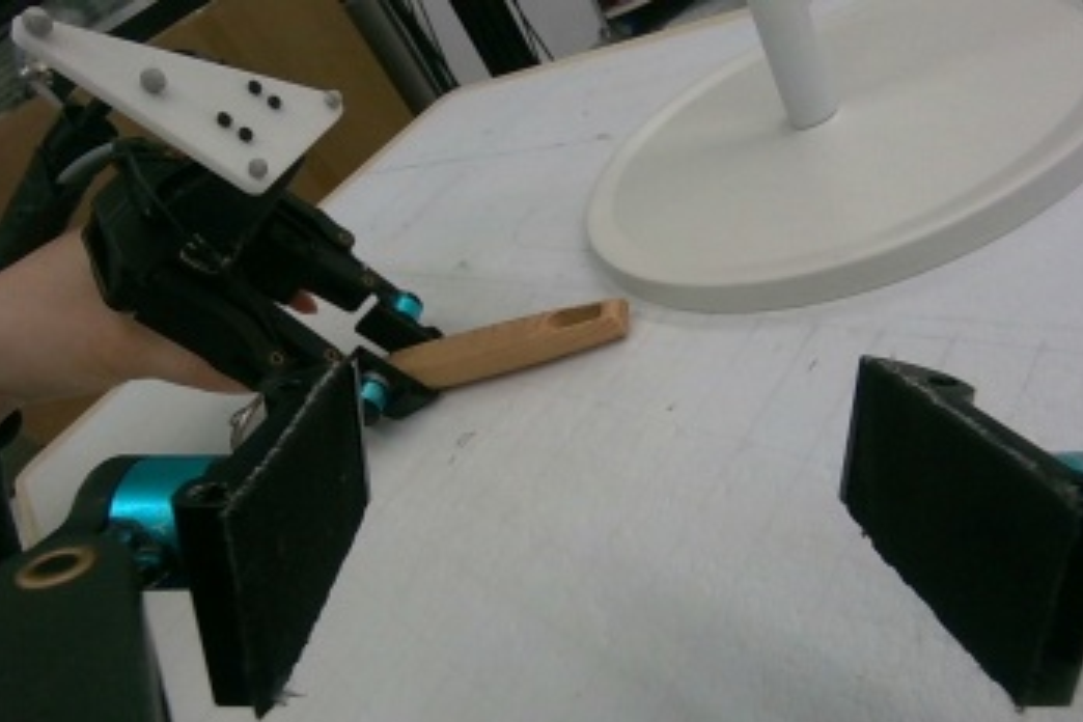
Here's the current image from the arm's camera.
The wooden handle near [508, 346]: how wide?
1.9 centimetres
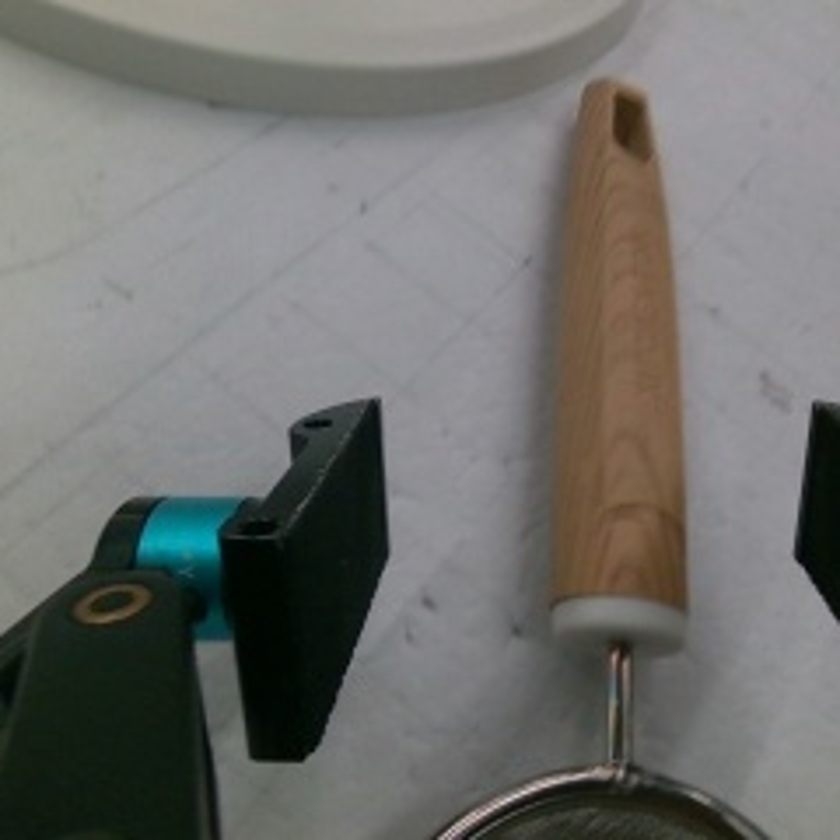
The handle near [617, 470]: how wide?
1.9 centimetres
